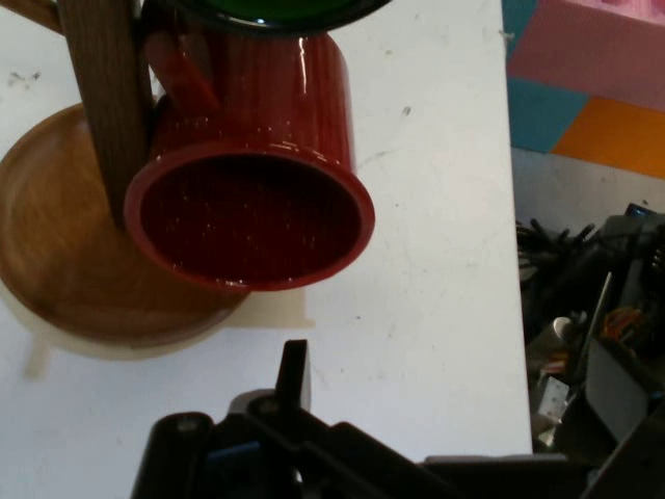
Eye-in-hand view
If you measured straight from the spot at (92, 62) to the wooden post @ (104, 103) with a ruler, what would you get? roughly 2.1 centimetres
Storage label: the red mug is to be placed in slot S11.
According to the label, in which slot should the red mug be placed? S11
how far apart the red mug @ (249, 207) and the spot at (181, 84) roughly 9.9 centimetres
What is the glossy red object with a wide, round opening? A mug
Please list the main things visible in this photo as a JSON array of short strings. ["red mug", "green item with a dark rim", "wooden stand with a round base", "white tabletop", "black gripper", "multicoloured surface", "assorted dark items and cables"]
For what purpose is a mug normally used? Holding drinks
